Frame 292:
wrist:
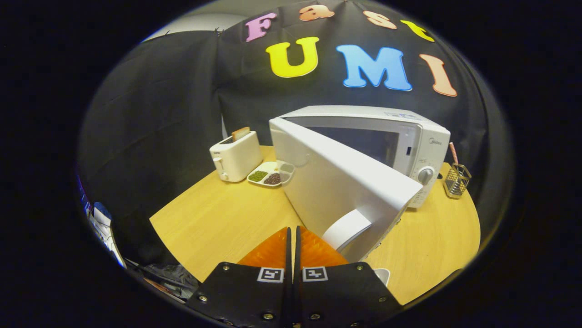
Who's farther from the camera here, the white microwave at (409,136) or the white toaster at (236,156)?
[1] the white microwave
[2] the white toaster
2
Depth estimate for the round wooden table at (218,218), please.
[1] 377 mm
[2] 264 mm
1
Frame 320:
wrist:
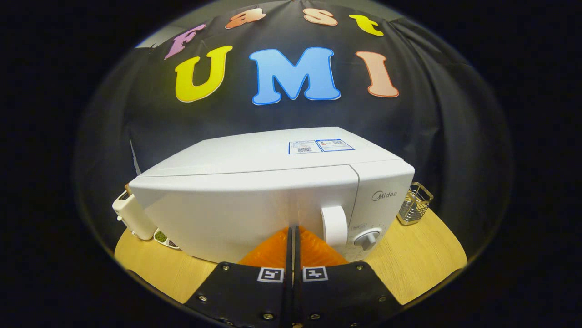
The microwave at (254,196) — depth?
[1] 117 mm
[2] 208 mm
1
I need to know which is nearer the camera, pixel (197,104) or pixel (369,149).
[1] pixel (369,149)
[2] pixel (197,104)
1
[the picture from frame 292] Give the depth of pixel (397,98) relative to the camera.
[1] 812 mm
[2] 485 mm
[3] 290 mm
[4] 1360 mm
2
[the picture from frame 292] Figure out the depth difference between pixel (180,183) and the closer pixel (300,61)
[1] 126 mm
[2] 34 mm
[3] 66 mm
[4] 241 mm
1
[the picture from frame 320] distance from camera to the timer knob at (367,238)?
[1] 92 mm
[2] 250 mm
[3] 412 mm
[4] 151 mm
4
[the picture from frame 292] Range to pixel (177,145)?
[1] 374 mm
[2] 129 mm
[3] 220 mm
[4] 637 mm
4
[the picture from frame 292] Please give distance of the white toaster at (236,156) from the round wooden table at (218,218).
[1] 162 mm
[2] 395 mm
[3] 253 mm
3
